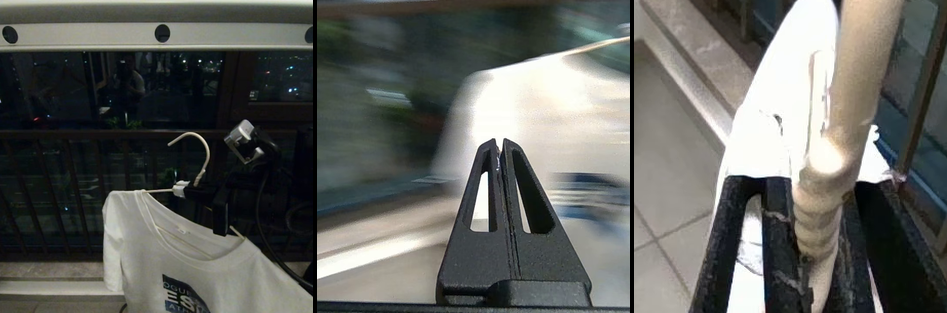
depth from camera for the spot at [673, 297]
It's 4.5 feet away.
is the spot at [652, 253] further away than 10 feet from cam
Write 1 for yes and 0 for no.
0
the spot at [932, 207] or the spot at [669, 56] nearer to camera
The closer one is the spot at [932, 207].
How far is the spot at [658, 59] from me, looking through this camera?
Approximately 5.8 feet.
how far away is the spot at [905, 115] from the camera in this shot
Approximately 3.6 feet.
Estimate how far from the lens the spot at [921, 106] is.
The camera is 3.4 feet from the spot at [921, 106].
